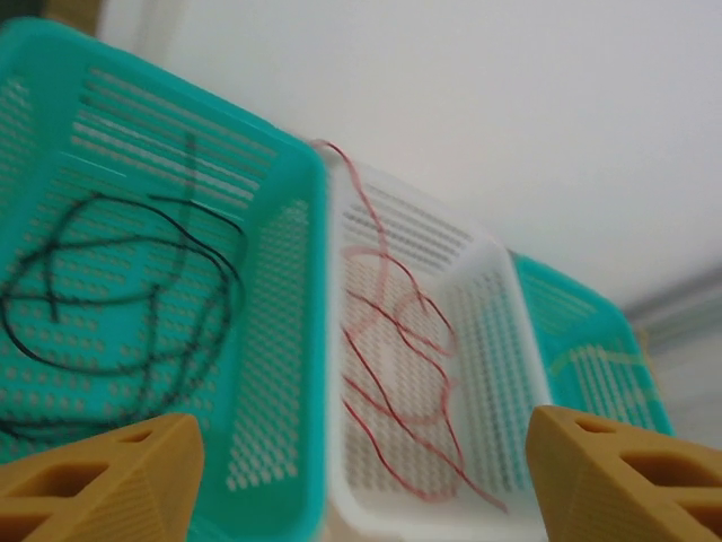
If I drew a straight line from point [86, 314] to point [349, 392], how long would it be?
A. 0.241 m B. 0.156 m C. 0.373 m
A
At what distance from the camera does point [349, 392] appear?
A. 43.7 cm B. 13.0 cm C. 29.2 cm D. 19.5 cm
A
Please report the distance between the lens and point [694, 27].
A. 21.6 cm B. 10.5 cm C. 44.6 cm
C
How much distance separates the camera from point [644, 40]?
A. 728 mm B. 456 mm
B
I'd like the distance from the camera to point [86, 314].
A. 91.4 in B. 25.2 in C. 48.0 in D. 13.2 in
D
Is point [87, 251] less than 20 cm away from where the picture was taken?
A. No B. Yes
A
